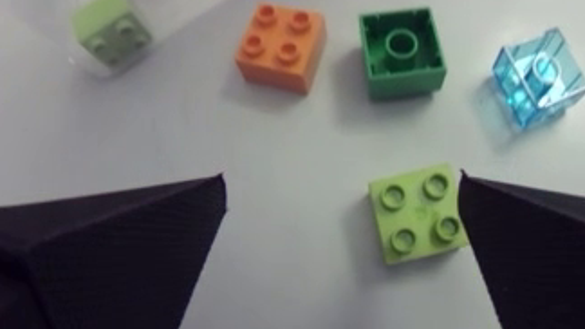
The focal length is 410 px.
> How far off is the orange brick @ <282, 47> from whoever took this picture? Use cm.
16.5 centimetres.
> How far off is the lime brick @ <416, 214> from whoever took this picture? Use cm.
13.6 centimetres.
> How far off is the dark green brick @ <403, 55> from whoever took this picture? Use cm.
16.7 centimetres.
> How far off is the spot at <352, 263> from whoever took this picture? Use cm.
15.9 centimetres.
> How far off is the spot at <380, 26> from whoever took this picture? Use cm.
16.5 centimetres.
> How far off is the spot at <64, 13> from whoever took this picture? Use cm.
14.9 centimetres.
